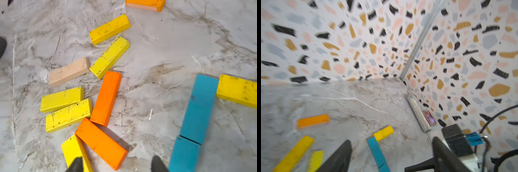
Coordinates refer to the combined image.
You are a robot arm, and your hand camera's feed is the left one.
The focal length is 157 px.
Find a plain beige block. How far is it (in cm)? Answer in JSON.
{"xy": [69, 70], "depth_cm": 32.7}
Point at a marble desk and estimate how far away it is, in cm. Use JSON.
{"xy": [212, 8], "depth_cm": 29.5}
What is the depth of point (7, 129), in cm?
33.2
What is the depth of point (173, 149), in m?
0.21
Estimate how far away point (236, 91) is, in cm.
21.1
